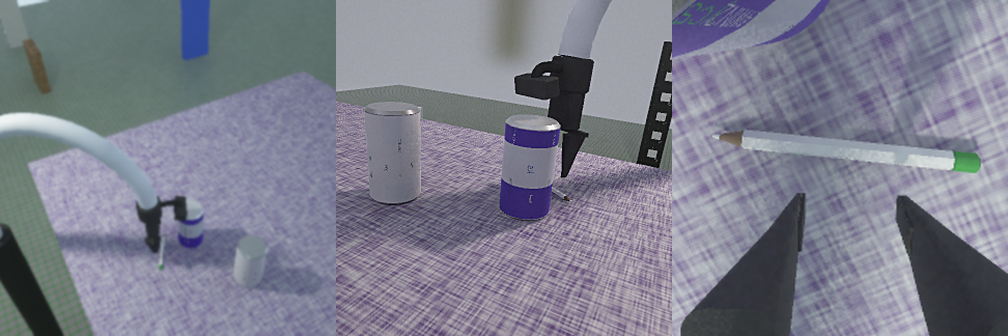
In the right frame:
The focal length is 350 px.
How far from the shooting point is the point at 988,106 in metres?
0.14

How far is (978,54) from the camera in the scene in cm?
13.7

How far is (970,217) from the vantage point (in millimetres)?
164

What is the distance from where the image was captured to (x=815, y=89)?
14.0 centimetres

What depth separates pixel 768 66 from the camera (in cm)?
13.6
